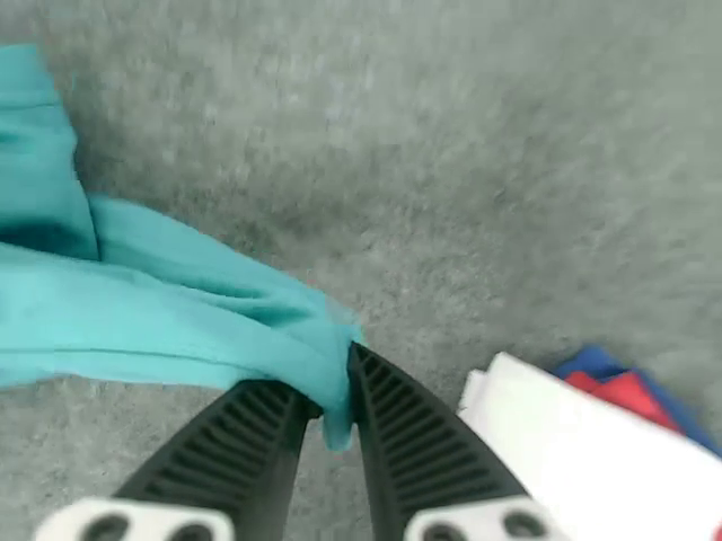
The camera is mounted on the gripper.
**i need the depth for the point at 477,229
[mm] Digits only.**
321

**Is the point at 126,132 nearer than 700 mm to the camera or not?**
yes

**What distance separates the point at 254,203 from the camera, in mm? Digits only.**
298

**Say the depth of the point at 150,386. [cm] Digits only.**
28.1

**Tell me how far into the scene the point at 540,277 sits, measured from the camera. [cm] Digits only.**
32.6

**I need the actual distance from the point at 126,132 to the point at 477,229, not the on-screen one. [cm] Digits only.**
21.4

